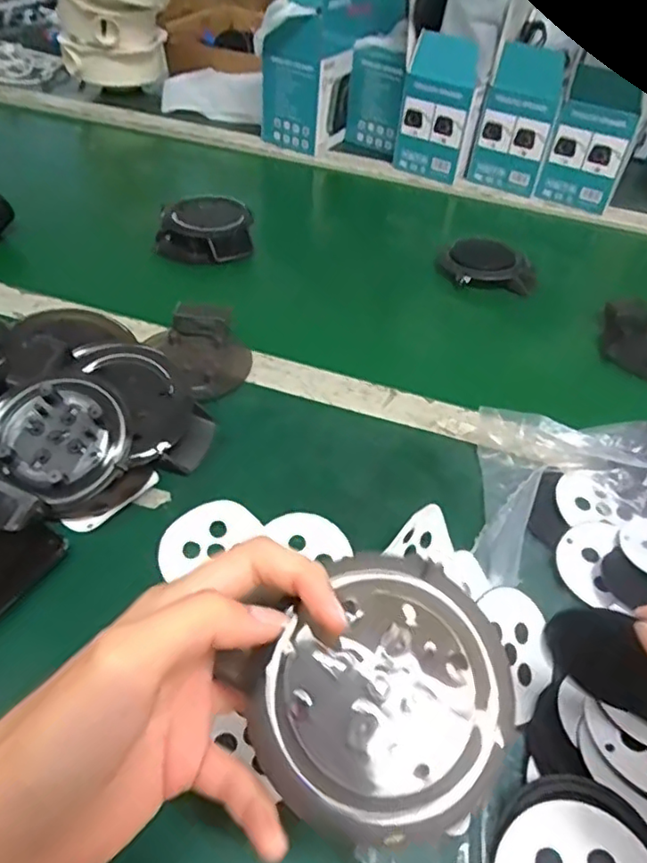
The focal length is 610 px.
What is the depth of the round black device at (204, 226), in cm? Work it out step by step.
Edge pixels: (155, 236), (251, 236)
Physical size ≈ 9.9 cm
Size in the image = 251 − 155 = 96 px
Depth = focal length × physical size / size in the image = 610 × 9.9 / 96 = 62.9 cm
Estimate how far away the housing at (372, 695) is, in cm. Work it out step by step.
Edge pixels: (295, 611), (464, 822)
Physical size ≈ 9.5 cm
Size in the image = √((464 − 295)² + (822 − 611)²) = 270 px
Depth = focal length × physical size / size in the image = 610 × 9.5 / 270 = 21.5 cm
